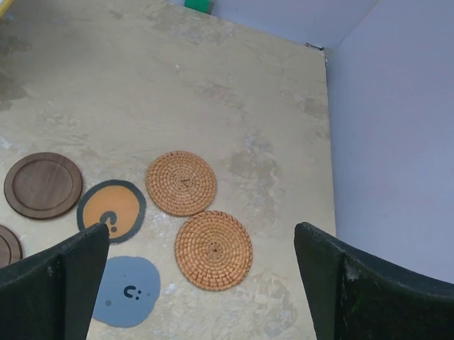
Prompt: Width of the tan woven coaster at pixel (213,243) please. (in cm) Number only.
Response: 10.7

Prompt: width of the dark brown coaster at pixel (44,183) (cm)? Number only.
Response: 8.9

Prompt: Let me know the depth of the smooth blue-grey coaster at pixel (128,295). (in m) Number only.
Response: 0.374

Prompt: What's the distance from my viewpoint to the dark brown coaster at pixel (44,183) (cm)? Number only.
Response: 39.1

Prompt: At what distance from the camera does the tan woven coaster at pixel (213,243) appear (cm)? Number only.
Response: 42.3

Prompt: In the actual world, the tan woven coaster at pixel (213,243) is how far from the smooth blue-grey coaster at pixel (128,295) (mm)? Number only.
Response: 126

